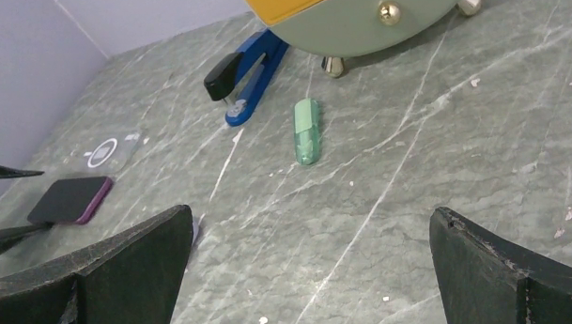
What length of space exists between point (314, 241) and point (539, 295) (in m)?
0.27

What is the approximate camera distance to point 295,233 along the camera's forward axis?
1.141 feet

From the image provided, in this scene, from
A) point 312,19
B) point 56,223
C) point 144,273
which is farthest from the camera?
point 56,223

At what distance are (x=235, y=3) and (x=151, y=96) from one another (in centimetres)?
20.7

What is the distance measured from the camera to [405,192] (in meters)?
0.32

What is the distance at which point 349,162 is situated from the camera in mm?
366

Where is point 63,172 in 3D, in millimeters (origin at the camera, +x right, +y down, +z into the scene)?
(-343, 16, 666)

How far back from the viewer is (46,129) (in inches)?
32.68

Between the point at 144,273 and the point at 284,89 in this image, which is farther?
the point at 284,89

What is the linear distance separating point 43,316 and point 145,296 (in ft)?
0.13

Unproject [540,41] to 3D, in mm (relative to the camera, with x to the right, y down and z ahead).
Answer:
(222, -105, 334)

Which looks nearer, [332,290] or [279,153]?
[332,290]

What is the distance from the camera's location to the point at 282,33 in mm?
398

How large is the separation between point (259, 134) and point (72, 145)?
415 mm

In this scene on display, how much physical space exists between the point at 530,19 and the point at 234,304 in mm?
366

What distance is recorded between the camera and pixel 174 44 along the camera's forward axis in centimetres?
77.0

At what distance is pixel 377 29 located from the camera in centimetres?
39.3

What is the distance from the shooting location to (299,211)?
36.1 centimetres

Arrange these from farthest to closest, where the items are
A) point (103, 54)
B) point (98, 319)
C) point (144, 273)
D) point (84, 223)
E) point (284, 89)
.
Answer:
point (103, 54) > point (84, 223) > point (284, 89) > point (144, 273) > point (98, 319)

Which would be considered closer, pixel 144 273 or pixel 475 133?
pixel 144 273

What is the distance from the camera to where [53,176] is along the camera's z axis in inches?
26.59

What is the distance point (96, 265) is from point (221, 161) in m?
0.38

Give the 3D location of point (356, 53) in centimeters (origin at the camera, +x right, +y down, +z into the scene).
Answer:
(7.3, -11.2, 41.4)
